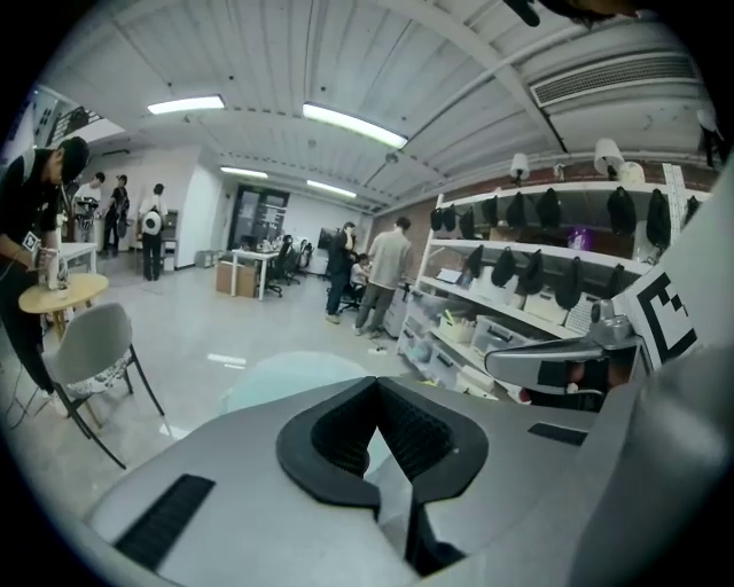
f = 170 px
**distance from camera to the spot at (498, 184)? Tell me briefly.**
From the lens, the spot at (498, 184) is about 6ft away.

**depth of the spot at (282, 233) relative to the spot at (260, 320), how much more
Answer in a sentence.**
The depth offset of the spot at (282, 233) relative to the spot at (260, 320) is 9ft.

**Which is at a greater distance from the camera, the spot at (337, 204) or the spot at (384, 305)? Answer in a sentence.**
Out of the spot at (337, 204) and the spot at (384, 305), the one further from the camera is the spot at (337, 204).

**what is distance of the spot at (350, 149) to the camera
Tell me briefly.**
The spot at (350, 149) is at a depth of 8ft.

**how far apart the spot at (350, 149) and the spot at (260, 320)
Answer in a sentence.**
distance from the spot at (350, 149) to the spot at (260, 320) is roughly 10ft

**Along the viewing direction, how far away is the spot at (434, 341)? Tell me briefly.**
The depth of the spot at (434, 341) is 5ft.

**what is distance between the spot at (384, 305) and the spot at (434, 341)
Answer in a sentence.**
distance from the spot at (384, 305) to the spot at (434, 341) is roughly 3ft

